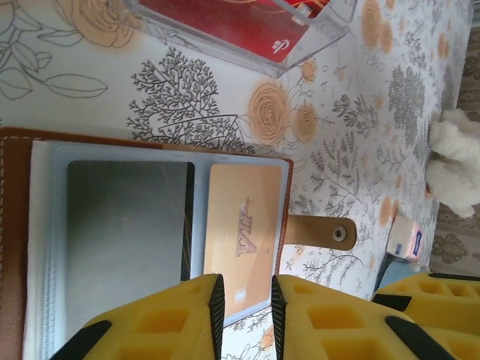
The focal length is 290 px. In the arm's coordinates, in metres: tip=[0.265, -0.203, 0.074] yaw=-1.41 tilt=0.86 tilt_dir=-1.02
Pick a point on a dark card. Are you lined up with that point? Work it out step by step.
Dark card: at (124, 217)
Going straight down, the gripper lands at: (162, 247)
Error right in the picture ≈ -0.016 m
Error up in the picture ≈ 0.017 m
Picture right, in the arm's axes = (cos(yaw), sin(yaw)) = (cos(-1.41), sin(-1.41)) = (0.160, -0.987)
Picture up, in the arm's axes = (-sin(yaw), cos(yaw)) = (0.987, 0.160)
Move = error right × picture right + error up × picture up = -0.016 × (0.160, -0.987) + 0.017 × (0.987, 0.160) = (0.014, 0.019) m
Target = tip + move = (0.265, -0.203) + (0.014, 0.019) = (0.279, -0.184) m
Length of the move = √(0.014² + 0.019²) = 0.024 m
Lined up (within 0.02 m)? 0.024 ≥ 0.02, so no
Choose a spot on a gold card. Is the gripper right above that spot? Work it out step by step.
Gold card: at (244, 225)
Going straight down, the gripper lands at: (162, 247)
Error right in the picture ≈ 0.051 m
Error up in the picture ≈ -0.002 m
Picture right, in the arm's axes = (cos(yaw), sin(yaw)) = (cos(-1.41), sin(-1.41)) = (0.160, -0.987)
Picture up, in the arm's axes = (-sin(yaw), cos(yaw)) = (0.987, 0.160)
Move = error right × picture right + error up × picture up = 0.051 × (0.160, -0.987) + (-0.002) × (0.987, 0.160) = (0.006, -0.051) m
Target = tip + move = (0.265, -0.203) + (0.006, -0.051) = (0.271, -0.254) m
Length of the move = √(0.006² + (-0.051)²) = 0.051 m
Lined up (within 0.02 m)? 0.051 ≥ 0.02, so no
